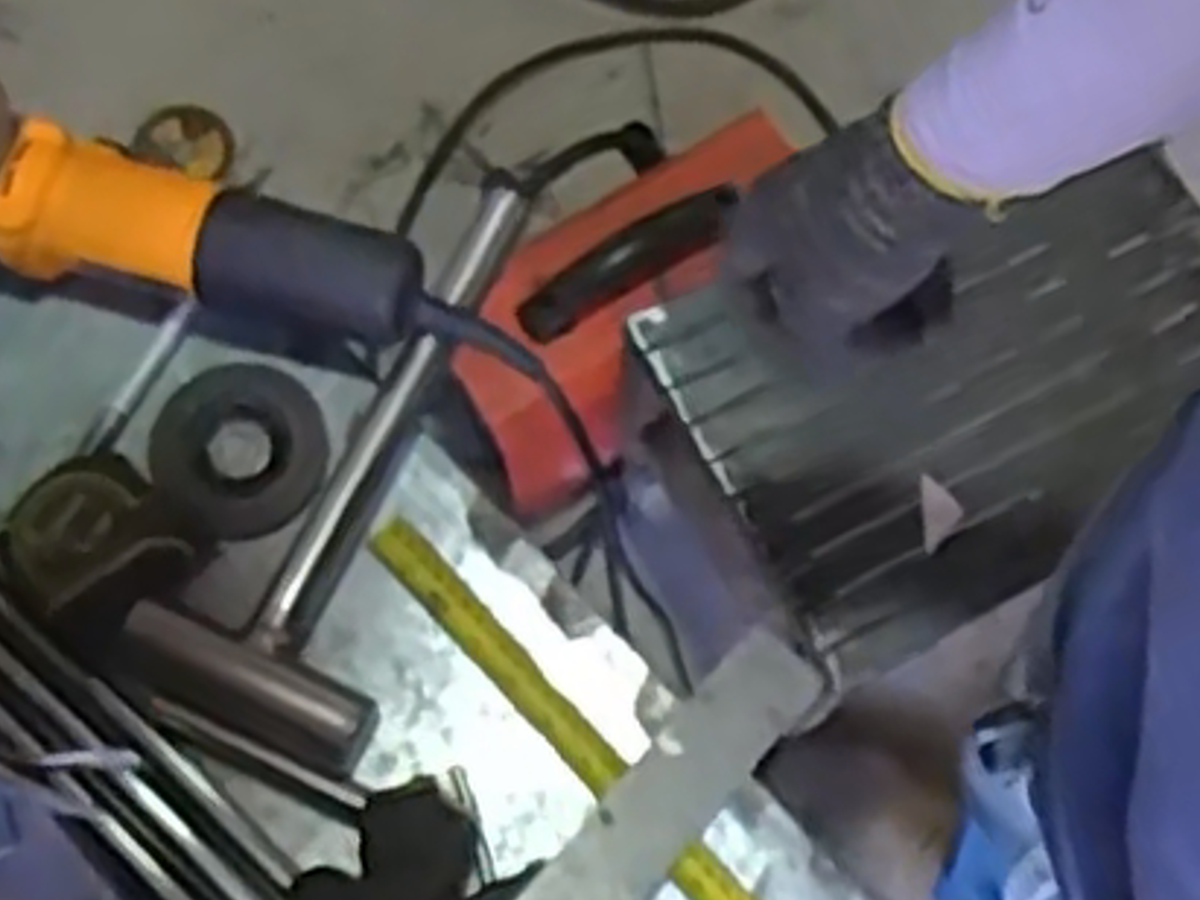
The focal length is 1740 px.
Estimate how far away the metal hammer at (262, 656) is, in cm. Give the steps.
Edge pixels: (500, 183), (284, 755)
Real size across the line of sight ≈ 29.8 cm
Size in the image = sqrt((500 - 284)^2 + (755 - 183)^2) = 611 px
Depth = focal length * real size / size in the image = 1740 * 29.8 / 611 = 84.9 cm
